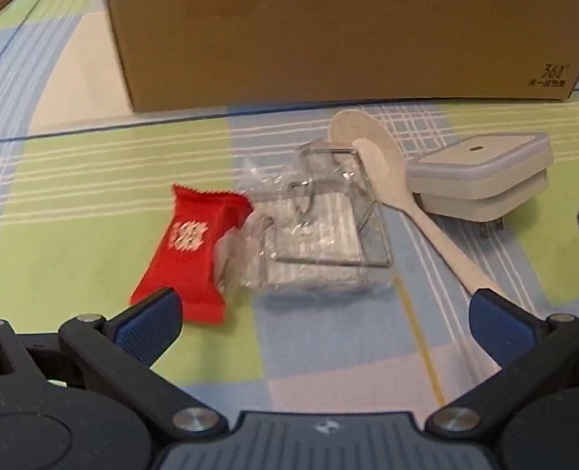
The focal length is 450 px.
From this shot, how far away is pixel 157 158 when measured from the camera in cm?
25.8

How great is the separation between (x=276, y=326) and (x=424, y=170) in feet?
0.348

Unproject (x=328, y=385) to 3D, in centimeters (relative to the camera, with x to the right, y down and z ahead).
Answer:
(1.6, 6.4, 18.2)

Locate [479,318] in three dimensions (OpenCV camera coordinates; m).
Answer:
(0.057, 0.027, 0.126)

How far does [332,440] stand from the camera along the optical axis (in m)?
0.059

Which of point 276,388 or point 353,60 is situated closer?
point 276,388

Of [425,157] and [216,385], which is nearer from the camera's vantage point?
[216,385]

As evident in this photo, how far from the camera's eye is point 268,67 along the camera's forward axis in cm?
25.7

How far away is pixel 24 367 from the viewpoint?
0.074 m

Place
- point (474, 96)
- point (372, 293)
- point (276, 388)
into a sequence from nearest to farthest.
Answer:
point (276, 388) < point (372, 293) < point (474, 96)

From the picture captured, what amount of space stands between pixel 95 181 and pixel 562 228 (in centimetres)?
28.1

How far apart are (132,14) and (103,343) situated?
0.646ft

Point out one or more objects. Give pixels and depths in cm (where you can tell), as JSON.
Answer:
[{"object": "clear plastic pack", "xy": [312, 222]}, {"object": "white square plug adapter", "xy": [482, 172], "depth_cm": 18.6}, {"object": "red snack packet", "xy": [193, 249], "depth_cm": 19.3}, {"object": "plaid tablecloth", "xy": [37, 186], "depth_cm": 24.2}, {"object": "big open cardboard box", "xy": [348, 2], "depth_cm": 22.0}, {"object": "white spoon", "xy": [396, 186], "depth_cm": 24.4}]

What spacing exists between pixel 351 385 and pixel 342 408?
1.1 centimetres

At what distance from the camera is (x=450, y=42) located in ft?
0.813

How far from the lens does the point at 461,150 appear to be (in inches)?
8.69

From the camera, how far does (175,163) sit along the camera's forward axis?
25.6cm

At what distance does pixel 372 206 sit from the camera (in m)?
0.212
